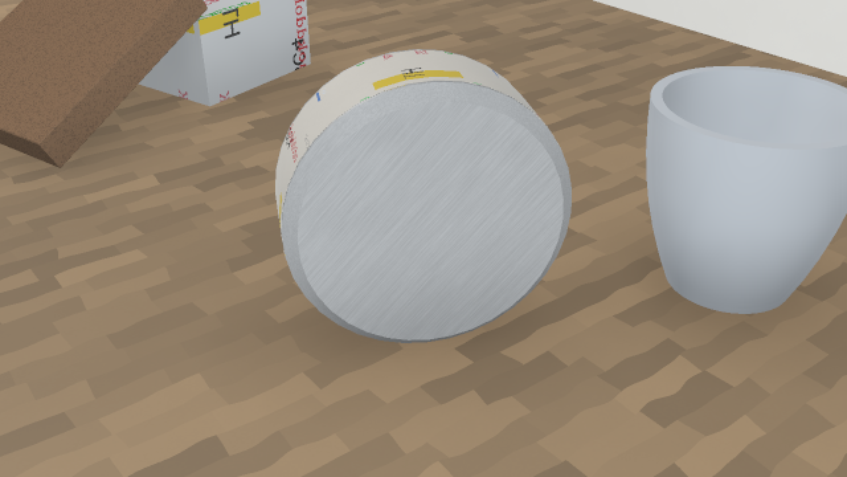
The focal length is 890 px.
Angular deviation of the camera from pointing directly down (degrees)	59
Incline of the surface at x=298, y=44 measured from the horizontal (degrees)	90
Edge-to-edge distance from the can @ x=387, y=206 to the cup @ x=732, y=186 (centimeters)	3.2
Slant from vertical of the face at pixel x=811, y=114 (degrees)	4
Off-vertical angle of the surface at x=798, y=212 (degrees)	7
